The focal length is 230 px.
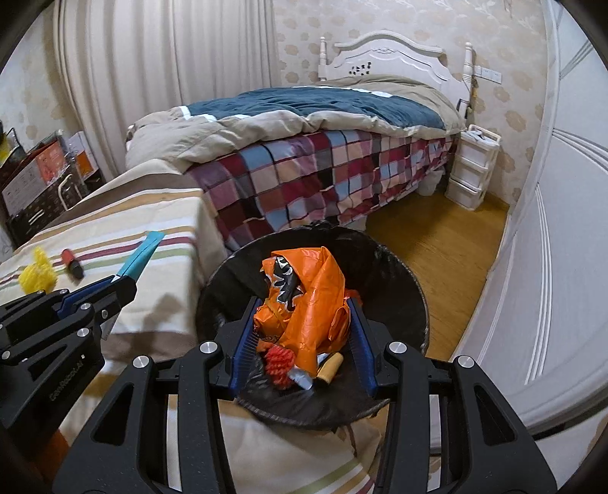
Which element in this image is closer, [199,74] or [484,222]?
[484,222]

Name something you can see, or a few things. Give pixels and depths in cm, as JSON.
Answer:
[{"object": "black-lined bin", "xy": [403, 289], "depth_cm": 27.9}]

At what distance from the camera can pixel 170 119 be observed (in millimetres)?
825

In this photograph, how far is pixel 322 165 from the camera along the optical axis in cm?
63.4

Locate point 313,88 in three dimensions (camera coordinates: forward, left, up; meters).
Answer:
(1.469, -0.066, 1.173)

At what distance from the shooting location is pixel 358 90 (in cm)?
137.2

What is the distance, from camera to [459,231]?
1195mm

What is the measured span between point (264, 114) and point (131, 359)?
0.53 meters

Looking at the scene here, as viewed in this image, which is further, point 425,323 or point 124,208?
point 124,208

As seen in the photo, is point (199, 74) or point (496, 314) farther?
point (199, 74)

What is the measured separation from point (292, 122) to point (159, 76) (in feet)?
5.52

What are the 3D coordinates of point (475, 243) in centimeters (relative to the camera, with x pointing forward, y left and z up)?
(111.2, -100.0, 1.4)

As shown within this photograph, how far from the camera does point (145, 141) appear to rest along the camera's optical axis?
0.48 metres

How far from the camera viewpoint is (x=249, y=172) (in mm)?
494

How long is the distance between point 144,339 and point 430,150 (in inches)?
54.44

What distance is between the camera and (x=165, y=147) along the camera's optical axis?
393mm

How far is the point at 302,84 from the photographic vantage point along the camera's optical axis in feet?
7.13

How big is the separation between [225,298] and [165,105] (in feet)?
6.39
